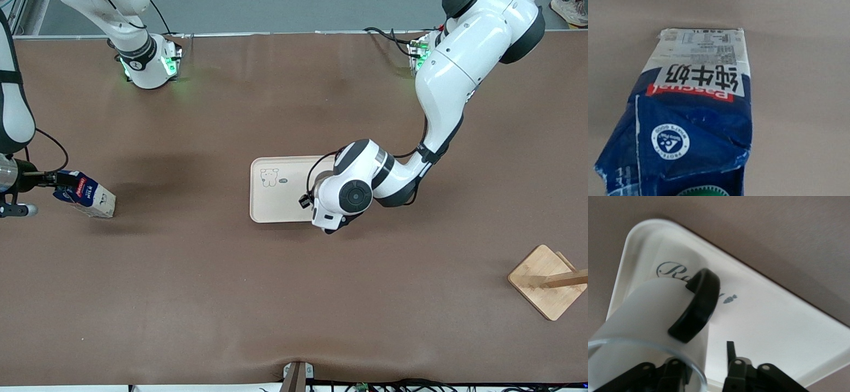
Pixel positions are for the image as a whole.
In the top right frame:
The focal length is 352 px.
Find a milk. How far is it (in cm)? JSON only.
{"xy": [683, 158], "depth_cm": 15.3}
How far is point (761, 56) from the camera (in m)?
0.329
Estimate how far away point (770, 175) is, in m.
0.377
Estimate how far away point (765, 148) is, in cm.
36.5
